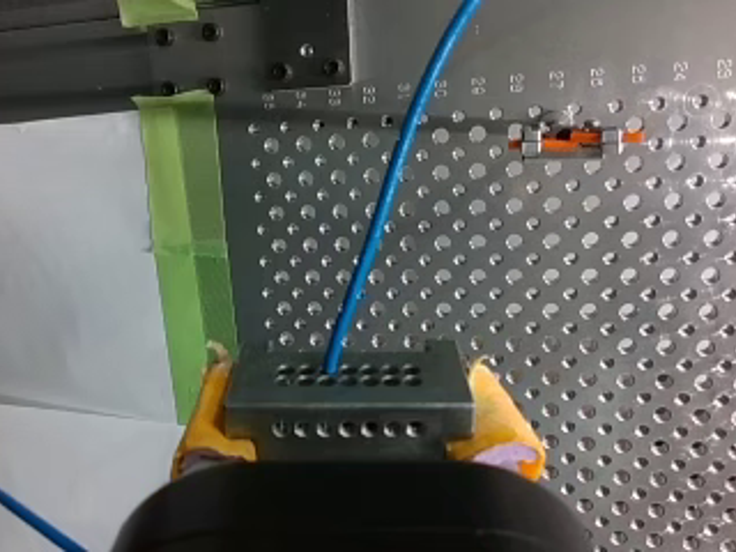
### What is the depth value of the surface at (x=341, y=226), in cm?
41.3 cm from the camera.

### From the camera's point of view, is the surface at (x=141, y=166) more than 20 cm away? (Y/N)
Y

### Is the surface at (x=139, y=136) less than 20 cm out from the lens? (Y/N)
N

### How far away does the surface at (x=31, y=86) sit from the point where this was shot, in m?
Approximately 0.441 m.

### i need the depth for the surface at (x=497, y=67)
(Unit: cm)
Somewhere near 37.7 cm.

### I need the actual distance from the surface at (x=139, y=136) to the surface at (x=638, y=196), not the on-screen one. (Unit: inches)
It's about 11.6 in.

